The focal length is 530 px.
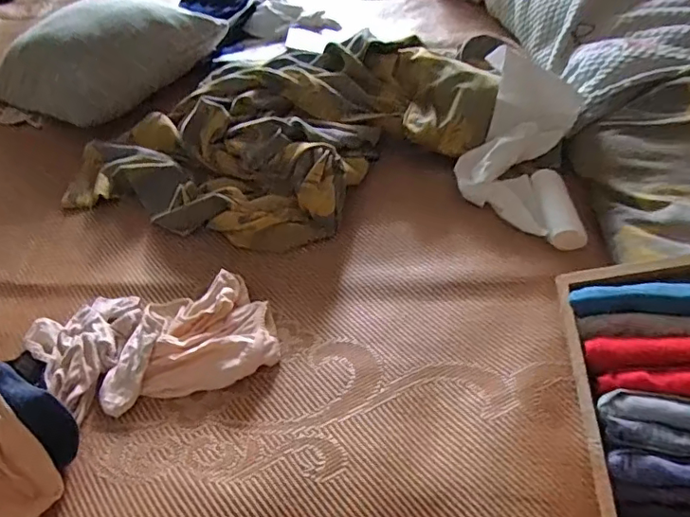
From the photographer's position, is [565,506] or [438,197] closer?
[565,506]

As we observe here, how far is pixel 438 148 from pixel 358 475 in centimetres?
53.1

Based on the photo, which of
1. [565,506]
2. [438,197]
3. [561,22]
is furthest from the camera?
[561,22]

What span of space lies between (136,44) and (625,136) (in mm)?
846

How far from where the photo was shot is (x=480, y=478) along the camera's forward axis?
0.545 meters

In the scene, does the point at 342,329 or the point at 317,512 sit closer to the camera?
the point at 317,512

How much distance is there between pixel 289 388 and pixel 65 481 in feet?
0.843

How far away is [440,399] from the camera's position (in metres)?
0.610

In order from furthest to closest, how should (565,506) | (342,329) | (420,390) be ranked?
(342,329) > (420,390) > (565,506)

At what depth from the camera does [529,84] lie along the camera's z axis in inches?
34.34

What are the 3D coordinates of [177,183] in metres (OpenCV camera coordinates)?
(-0.265, -0.119, 0.823)

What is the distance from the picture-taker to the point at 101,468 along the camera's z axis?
1.820 ft

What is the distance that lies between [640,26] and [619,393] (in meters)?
0.740

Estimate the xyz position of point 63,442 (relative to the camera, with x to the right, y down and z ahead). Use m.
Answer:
(-0.304, 0.199, 0.551)

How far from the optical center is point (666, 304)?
0.558 meters

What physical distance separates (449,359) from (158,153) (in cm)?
59.9

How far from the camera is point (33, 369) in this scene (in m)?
0.596

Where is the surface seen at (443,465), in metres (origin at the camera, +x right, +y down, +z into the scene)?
(0.100, 0.214, 0.557)

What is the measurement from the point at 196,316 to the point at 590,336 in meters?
0.459

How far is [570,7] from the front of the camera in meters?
1.004

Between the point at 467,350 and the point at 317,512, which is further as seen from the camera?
the point at 467,350

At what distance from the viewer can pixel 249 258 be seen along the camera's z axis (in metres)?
0.758

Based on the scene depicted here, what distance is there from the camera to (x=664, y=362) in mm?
542
